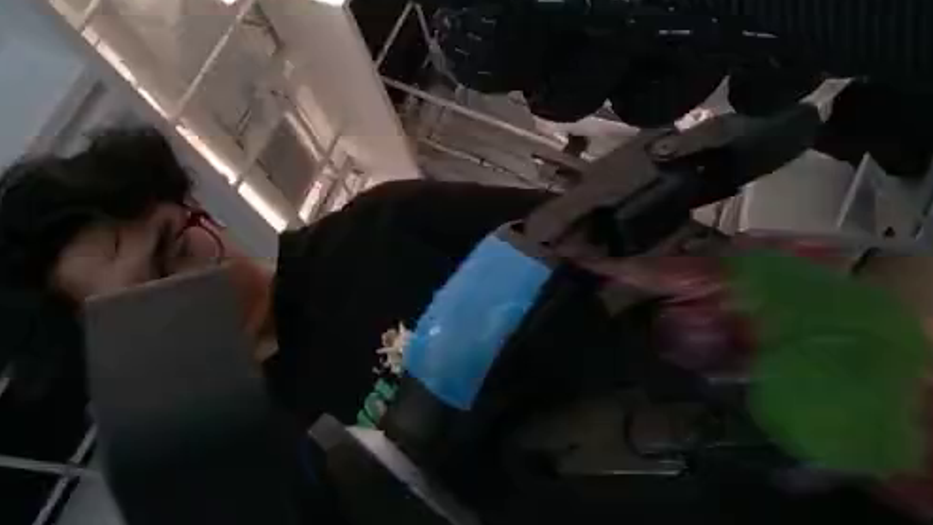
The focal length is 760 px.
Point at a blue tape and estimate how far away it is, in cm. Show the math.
Pixel: (469, 320)
Edge pixels: (429, 388), (515, 248)
Apparent size = √((515 - 429)² + (388 - 248)²) = 164 px
Real size ≈ 4.8 cm
Depth = focal length × real size / apparent size = 760 × 4.8 / 164 = 22.2 cm
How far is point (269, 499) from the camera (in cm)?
16.8
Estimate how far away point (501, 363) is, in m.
0.220
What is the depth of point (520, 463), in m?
0.235
